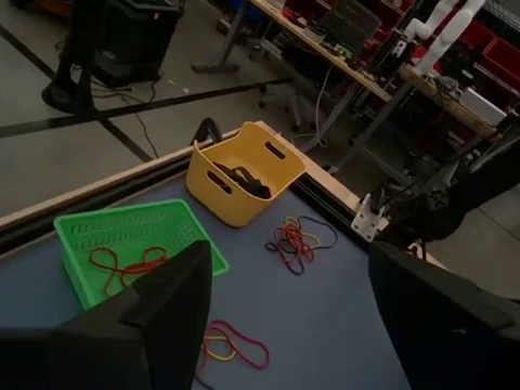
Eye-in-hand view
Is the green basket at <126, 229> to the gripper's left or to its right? Left.
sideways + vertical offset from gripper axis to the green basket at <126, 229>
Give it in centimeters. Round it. 17 cm to the left, then 11 cm down.
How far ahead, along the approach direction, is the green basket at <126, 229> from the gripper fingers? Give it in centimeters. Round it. 27 cm.
